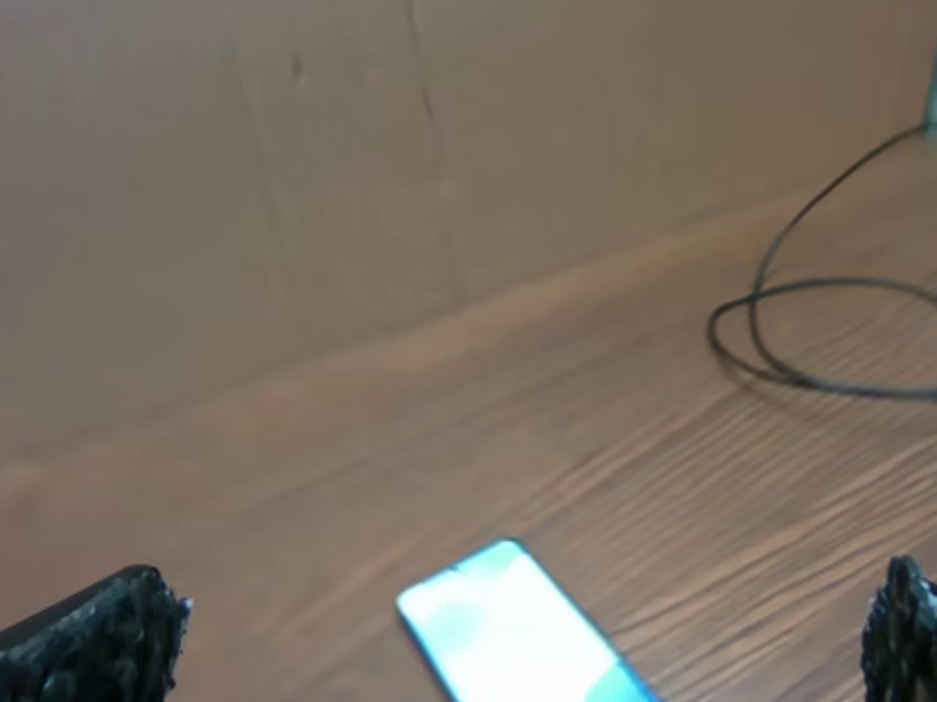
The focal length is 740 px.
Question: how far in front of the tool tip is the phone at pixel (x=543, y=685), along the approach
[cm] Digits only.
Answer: 16.9

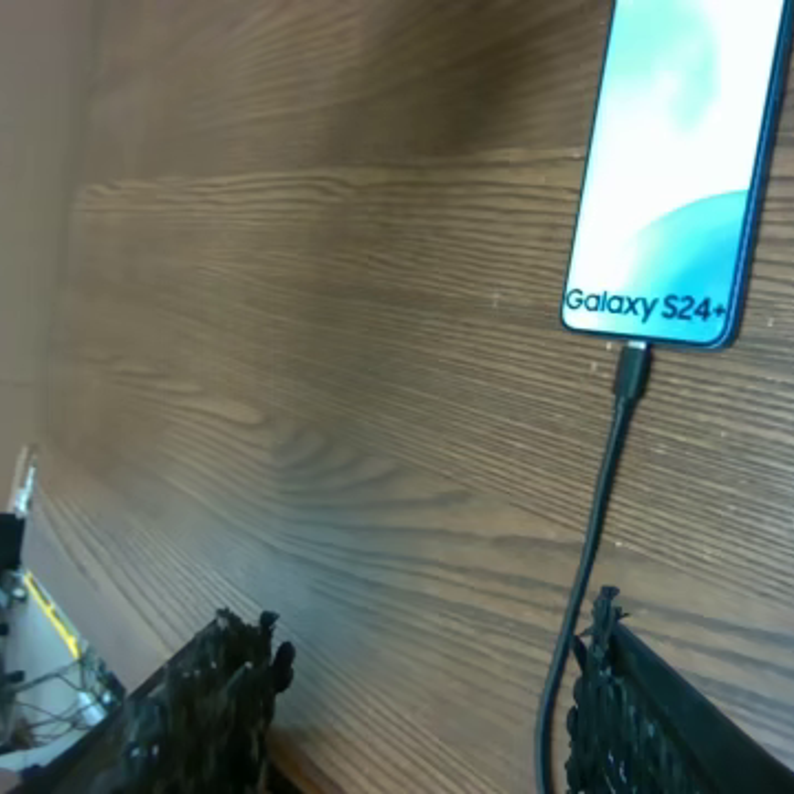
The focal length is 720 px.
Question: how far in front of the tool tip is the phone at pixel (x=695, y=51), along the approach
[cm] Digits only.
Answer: 23.4

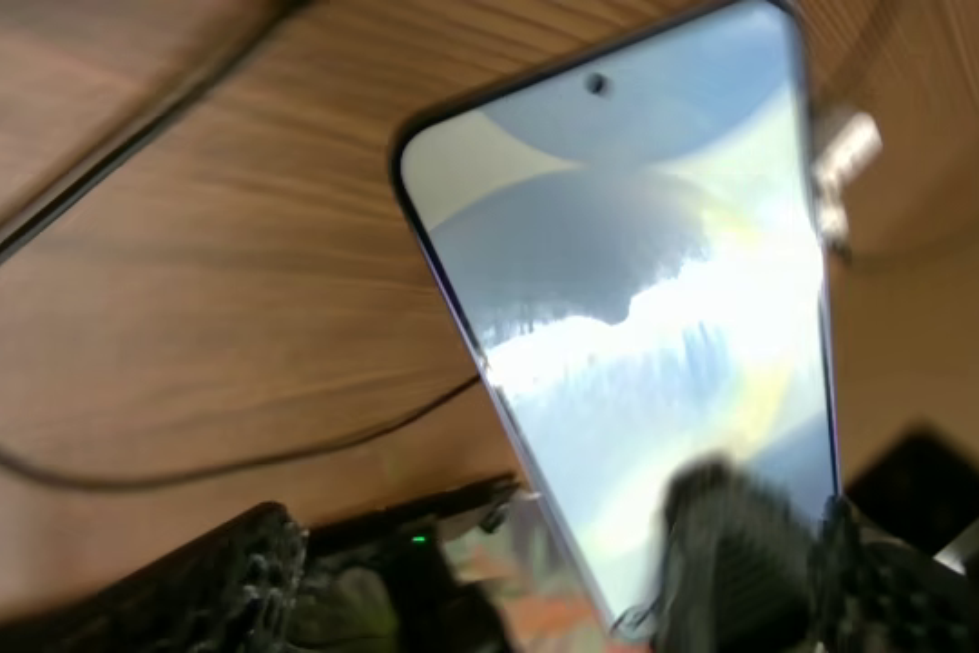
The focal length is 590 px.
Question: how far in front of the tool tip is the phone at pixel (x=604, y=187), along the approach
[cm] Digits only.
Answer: 2.9

